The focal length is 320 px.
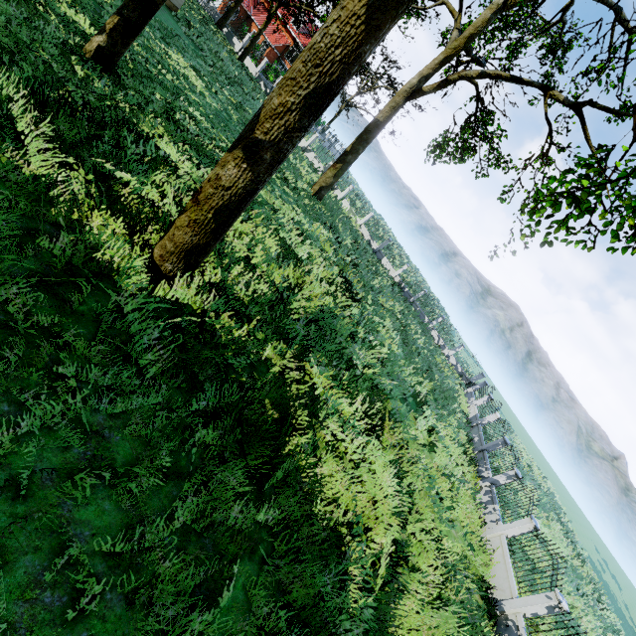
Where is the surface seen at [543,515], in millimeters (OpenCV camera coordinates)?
(17275, 15140, 24406)

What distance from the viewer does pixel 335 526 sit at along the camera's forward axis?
6590 millimetres

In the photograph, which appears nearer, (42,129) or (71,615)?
(71,615)

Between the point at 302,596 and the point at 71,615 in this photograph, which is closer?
the point at 71,615

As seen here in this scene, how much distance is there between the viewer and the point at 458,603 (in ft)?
28.6

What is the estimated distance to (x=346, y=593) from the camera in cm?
570

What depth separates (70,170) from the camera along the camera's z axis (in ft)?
22.4

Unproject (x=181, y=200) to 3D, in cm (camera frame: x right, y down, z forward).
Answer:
(-396, -342, 923)

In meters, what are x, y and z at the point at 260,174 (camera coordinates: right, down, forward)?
(-1.02, -2.57, 5.69)

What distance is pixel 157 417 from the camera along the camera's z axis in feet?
17.4

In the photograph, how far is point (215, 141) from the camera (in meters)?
14.7

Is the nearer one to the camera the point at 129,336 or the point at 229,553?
the point at 229,553

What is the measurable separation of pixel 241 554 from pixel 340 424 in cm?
478

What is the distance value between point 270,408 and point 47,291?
4506 mm

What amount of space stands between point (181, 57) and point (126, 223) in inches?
666

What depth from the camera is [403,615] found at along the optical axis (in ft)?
22.5

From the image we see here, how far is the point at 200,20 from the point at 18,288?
34.7m

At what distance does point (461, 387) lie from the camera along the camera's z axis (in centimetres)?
2741

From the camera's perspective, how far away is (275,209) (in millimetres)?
16125

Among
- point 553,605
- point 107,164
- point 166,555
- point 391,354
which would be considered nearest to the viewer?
point 166,555

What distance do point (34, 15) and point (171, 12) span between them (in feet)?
60.9

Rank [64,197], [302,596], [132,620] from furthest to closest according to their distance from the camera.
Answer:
[64,197]
[302,596]
[132,620]

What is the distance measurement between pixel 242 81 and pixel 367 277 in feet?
67.6
